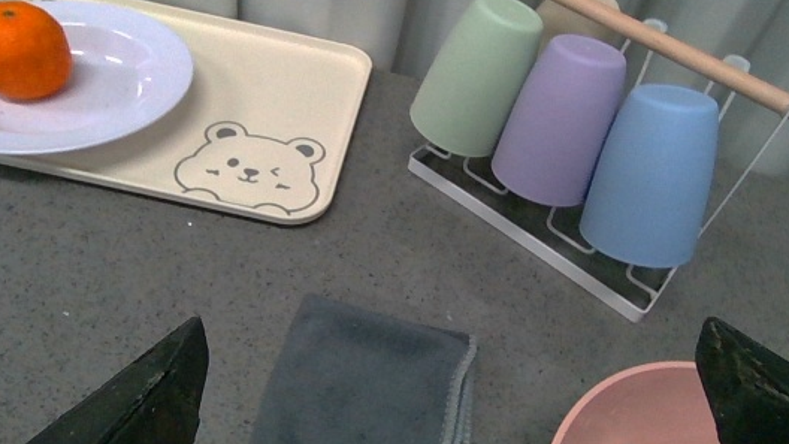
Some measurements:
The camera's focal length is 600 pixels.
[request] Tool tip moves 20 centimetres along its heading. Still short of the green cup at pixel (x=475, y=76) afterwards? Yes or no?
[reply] Yes.
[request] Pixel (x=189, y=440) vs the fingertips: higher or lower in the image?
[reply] Lower.
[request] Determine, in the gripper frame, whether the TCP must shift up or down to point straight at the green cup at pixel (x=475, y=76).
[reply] Down.
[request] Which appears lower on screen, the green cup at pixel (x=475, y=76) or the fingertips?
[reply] The fingertips.
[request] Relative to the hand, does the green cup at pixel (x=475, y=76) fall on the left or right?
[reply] Right.
